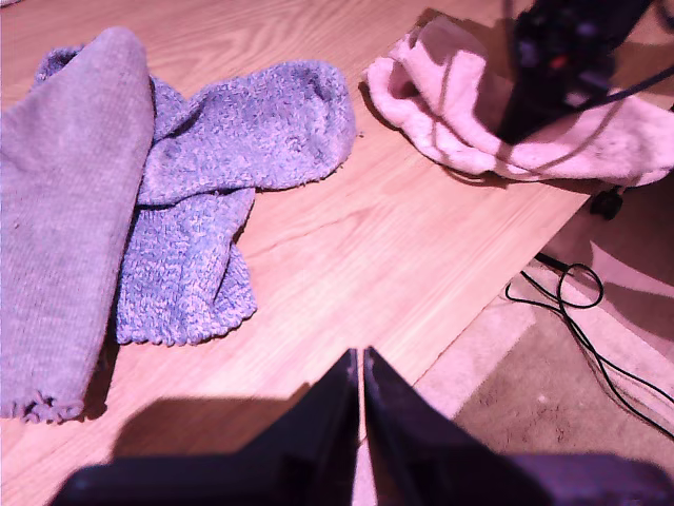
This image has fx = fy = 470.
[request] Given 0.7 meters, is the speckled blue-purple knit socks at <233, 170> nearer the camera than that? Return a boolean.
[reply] True
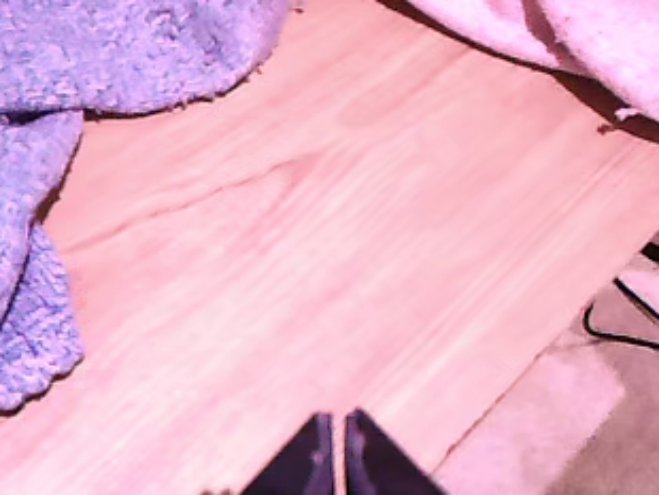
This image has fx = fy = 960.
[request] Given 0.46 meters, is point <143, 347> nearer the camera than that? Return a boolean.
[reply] True
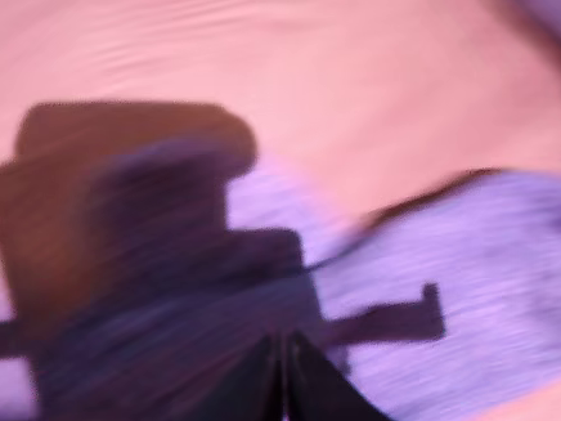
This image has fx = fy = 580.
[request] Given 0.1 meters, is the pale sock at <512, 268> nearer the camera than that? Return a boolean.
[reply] False
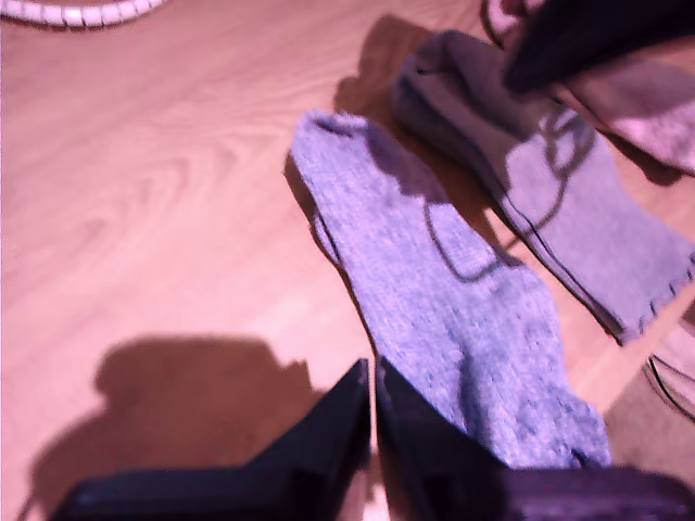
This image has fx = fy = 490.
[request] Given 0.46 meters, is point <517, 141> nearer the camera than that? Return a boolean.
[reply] True
